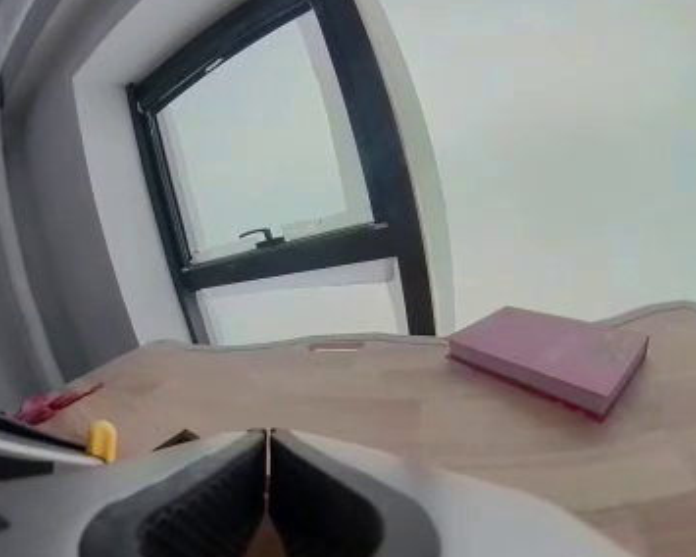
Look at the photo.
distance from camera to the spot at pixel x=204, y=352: 67 centimeters
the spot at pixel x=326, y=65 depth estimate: 81 centimeters
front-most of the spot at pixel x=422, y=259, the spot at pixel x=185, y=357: The spot at pixel x=185, y=357
